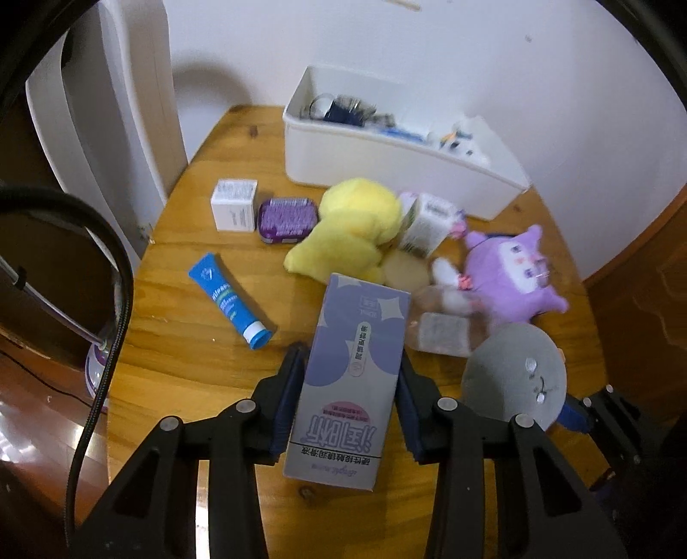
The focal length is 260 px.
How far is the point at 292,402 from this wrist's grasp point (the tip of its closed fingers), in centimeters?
4.8

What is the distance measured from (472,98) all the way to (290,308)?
44.6 cm

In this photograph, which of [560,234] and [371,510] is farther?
[560,234]

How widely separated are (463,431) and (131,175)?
0.710 metres

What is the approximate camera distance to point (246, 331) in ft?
0.566

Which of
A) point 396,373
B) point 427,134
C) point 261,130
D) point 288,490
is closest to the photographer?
point 396,373

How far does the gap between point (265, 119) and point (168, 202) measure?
0.674 feet

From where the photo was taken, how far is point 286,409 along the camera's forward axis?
8.0 cm

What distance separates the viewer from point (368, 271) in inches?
7.58

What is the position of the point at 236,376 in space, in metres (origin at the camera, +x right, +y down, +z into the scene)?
(-0.075, 0.063, 0.170)

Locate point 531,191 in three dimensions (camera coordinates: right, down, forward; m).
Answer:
(0.385, -0.195, 0.414)

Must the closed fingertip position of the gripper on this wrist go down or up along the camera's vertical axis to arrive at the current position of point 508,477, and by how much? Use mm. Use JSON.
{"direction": "down", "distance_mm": 19}

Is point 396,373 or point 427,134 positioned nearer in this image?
point 396,373

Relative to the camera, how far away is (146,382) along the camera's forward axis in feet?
0.490

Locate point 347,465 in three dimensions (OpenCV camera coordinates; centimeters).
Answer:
(0.2, 6.1, 7.6)

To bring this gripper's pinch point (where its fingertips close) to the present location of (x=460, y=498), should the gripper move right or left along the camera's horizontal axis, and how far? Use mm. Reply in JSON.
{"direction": "right", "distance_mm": 26}

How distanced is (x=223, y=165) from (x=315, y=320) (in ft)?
0.711

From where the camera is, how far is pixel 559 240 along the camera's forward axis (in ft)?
1.172

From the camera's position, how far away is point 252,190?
0.668ft

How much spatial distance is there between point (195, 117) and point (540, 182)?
0.742 meters

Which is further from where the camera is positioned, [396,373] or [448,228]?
[448,228]

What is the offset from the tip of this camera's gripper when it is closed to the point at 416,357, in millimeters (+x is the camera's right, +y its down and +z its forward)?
(60, 22, 73)

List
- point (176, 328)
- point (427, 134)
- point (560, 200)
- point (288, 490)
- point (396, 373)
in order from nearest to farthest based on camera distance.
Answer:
point (396, 373) < point (288, 490) < point (176, 328) < point (427, 134) < point (560, 200)

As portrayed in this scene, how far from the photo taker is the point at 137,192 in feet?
1.560

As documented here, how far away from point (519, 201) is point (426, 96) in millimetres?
241

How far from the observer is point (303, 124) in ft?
0.641

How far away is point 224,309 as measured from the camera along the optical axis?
0.585ft
